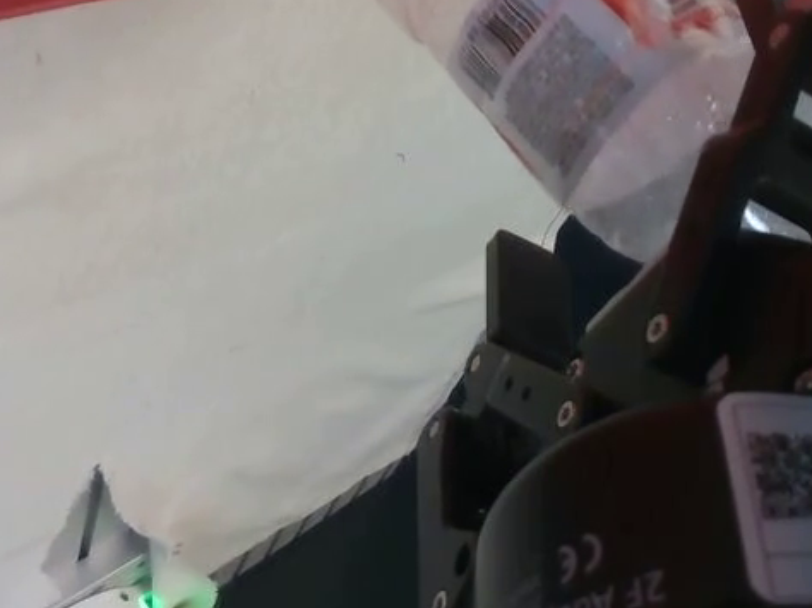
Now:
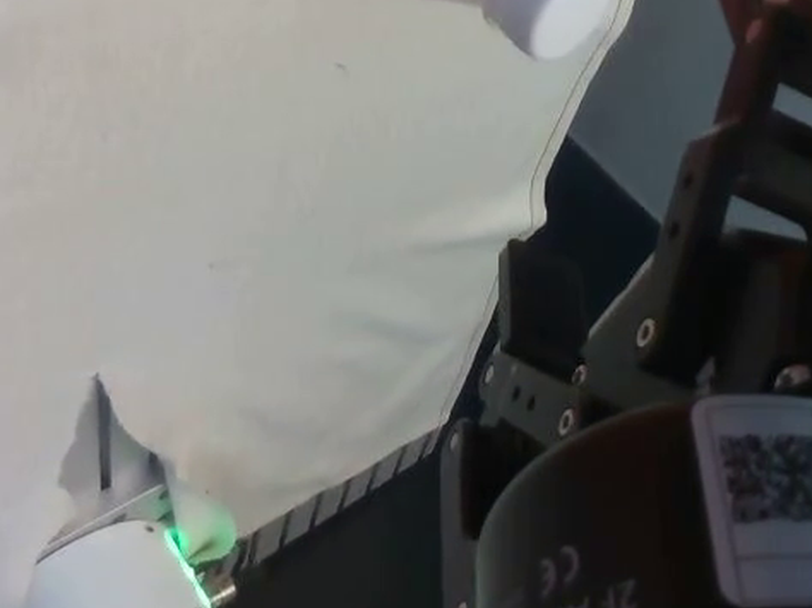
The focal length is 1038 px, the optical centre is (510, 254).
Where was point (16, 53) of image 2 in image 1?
[82, 188]
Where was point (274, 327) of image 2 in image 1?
[275, 396]
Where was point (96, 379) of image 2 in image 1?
[96, 470]
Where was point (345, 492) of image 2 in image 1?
[304, 522]
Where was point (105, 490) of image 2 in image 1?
[82, 561]
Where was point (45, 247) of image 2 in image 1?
[72, 361]
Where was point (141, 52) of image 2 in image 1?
[208, 171]
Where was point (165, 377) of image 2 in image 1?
[162, 456]
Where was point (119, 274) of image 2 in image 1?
[138, 374]
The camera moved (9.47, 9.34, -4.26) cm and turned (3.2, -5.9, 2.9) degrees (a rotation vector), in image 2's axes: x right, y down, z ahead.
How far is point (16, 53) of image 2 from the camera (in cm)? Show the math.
In image 1: (82, 188)
Lens distortion: small
Corrected for the turn = (82, 188) rotated by (-3.2, 5.9, -2.9) degrees = (202, 266)
Disparity in y = 266 - 53 = 213 px
Pixels from centre = 266 - 254 = 12 px
Depth = (focal length · move down - pixels from centre · move ahead) / disparity = (1038 · 9.34 - 12 · (-4.26)) / 213 = (9694.92 - (-51.12)) / 213 = 9746.04 / 213 = 45.8 cm
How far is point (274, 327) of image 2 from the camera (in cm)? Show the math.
In image 1: (275, 396)
Lens distortion: small
Corrected for the turn = (275, 396) rotated by (-3.2, 5.9, -2.9) degrees = (392, 462)
Disparity in y = 462 - 327 = 135 px
Pixels from centre = 462 - 254 = 208 px
Depth = (focal length · move down - pixels from centre · move ahead) / disparity = (1038 · 9.34 - 208 · (-4.26)) / 135 = (9694.92 - (-886.08)) / 135 = 10581 / 135 = 78.4 cm
